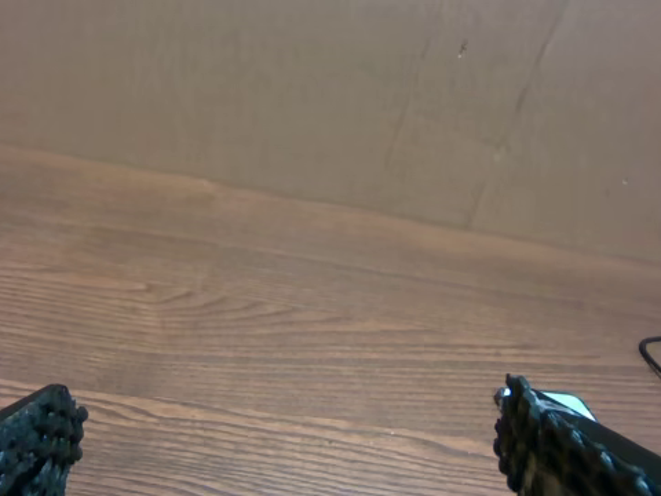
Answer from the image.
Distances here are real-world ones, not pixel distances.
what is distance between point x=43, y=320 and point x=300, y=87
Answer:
15.5 inches
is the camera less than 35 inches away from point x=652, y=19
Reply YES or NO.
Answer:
YES
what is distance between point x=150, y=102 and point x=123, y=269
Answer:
10.2 inches
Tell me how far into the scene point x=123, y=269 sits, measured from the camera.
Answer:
15.4 inches
